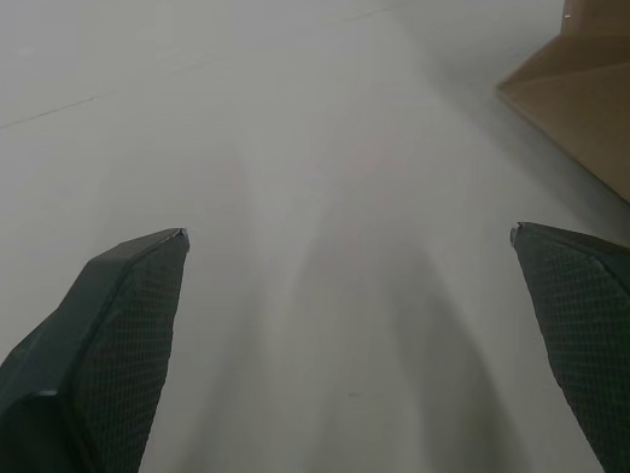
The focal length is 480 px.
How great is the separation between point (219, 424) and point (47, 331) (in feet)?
0.208

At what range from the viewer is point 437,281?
0.438 ft

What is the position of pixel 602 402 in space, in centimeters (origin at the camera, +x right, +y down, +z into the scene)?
(4.3, 2.5, 7.2)

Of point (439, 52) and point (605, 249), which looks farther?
point (439, 52)

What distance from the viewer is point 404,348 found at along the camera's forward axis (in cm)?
12.3

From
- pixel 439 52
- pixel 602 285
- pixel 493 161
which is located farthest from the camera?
pixel 439 52

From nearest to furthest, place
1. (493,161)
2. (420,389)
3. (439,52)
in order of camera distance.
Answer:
(420,389) → (493,161) → (439,52)

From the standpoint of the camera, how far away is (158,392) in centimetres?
8.2

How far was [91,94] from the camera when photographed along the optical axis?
0.223 metres

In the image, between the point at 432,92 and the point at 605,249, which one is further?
the point at 432,92

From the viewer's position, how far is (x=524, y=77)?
18.1 centimetres

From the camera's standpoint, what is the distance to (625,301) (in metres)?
0.067

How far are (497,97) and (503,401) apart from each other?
0.123 meters

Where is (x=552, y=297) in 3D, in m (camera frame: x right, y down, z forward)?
(0.043, 0.011, 0.087)

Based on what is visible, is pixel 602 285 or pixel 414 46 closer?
pixel 602 285

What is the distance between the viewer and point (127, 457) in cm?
6.8

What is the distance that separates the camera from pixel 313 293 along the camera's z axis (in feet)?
0.447

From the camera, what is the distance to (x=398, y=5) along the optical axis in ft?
0.802

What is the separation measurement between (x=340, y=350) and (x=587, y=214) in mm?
87

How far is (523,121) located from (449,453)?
4.84 inches

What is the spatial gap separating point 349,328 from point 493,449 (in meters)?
0.044

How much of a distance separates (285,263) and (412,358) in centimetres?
4.7

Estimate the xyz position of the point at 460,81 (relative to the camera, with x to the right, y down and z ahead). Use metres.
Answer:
(0.060, -0.065, 0.195)
